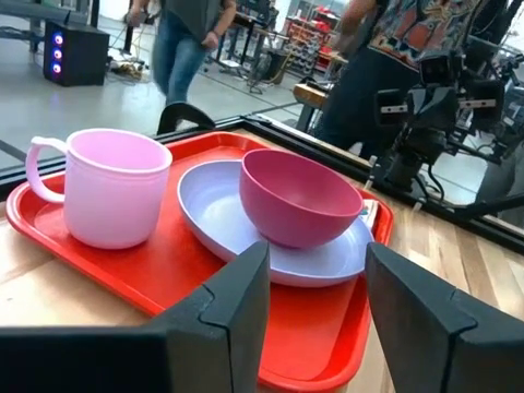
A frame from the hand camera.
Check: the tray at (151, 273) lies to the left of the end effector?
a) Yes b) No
a) Yes
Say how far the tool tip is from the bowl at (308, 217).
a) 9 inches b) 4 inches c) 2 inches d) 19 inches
a) 9 inches
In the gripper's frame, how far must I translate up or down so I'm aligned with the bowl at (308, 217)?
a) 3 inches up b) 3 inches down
b) 3 inches down
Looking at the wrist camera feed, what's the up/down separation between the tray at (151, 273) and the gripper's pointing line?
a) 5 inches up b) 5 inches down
b) 5 inches down
